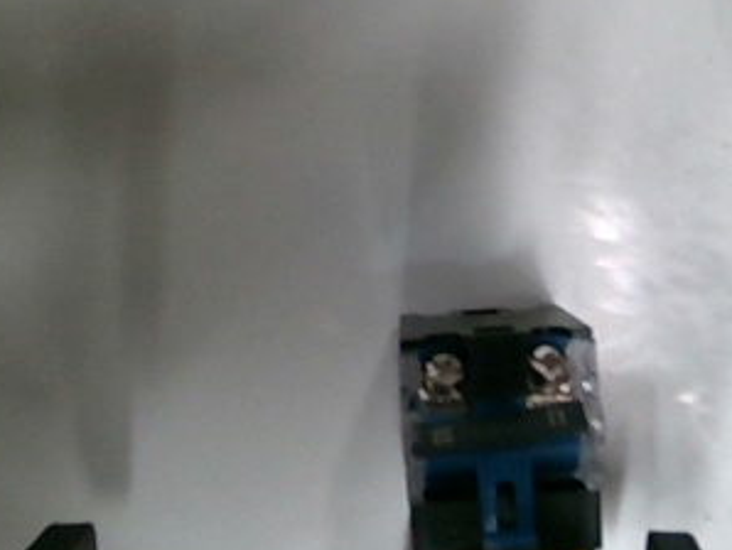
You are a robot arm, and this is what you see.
From this vantage point, how far off is the surface at (350, 28)? (in centimeters)
17.4 centimeters
Estimate the distance from the camera to the surface at (701, 214). (in centimeters)
17.2 centimeters
For this image, determine the depth of the surface at (143, 82). (in centimeters)
17.8 centimeters
Camera-to-surface at (111, 106) range? (in centimeters)
17.9 centimeters
If I'm looking through this camera, how far away is the surface at (57, 55)? (in centimeters)
17.9 centimeters
